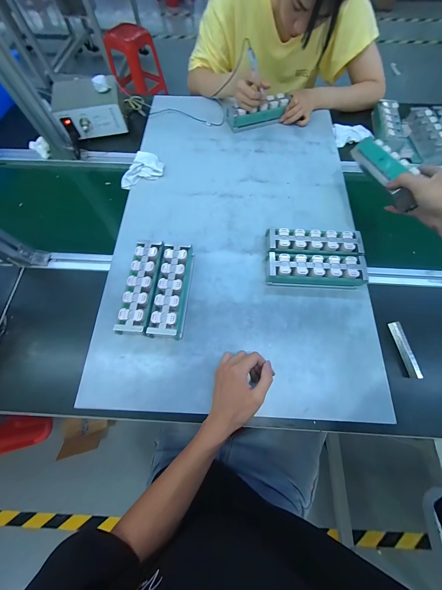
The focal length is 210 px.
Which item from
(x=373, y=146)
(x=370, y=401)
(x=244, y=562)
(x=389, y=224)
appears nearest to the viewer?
(x=244, y=562)

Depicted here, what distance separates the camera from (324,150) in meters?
0.592

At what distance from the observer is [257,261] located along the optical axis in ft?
1.533

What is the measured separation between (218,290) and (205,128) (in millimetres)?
528

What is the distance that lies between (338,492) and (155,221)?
4.011 feet

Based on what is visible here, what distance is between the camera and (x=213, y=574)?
0.262 m

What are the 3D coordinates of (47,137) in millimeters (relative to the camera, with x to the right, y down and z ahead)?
(-479, -433, 579)

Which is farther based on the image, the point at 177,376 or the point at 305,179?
the point at 305,179

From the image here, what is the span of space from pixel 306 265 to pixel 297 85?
714mm

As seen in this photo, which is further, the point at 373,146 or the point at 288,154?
the point at 288,154

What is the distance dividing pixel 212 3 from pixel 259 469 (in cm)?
122.0

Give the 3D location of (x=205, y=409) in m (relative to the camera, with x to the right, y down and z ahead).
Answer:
(-0.027, 0.200, 0.366)

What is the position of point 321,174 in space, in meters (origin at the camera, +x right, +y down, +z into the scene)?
(0.269, -0.323, 0.564)

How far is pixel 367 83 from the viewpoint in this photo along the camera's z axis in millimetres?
643

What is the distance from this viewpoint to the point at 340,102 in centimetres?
65.7

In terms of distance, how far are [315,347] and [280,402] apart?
12.3 cm

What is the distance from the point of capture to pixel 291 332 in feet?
1.351

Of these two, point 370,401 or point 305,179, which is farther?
point 305,179

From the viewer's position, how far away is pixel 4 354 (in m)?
0.446

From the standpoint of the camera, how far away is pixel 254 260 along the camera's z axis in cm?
46.8

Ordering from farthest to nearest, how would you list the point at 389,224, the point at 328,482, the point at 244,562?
the point at 328,482 → the point at 389,224 → the point at 244,562

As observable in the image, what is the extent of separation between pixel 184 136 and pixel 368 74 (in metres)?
0.601

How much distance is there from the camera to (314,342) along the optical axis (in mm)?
408
